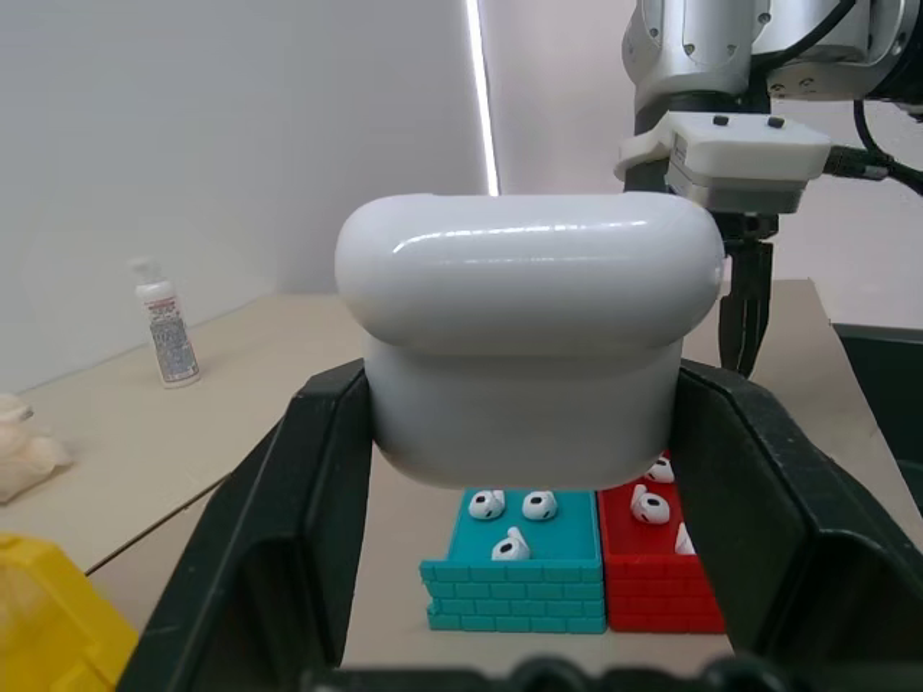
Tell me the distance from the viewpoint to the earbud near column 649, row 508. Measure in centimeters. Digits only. 26.4
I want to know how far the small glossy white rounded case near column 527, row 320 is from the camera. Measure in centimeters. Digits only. 7.5
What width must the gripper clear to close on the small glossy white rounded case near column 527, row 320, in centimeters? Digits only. 4.6
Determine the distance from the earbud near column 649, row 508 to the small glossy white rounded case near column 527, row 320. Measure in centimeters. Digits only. 21.9
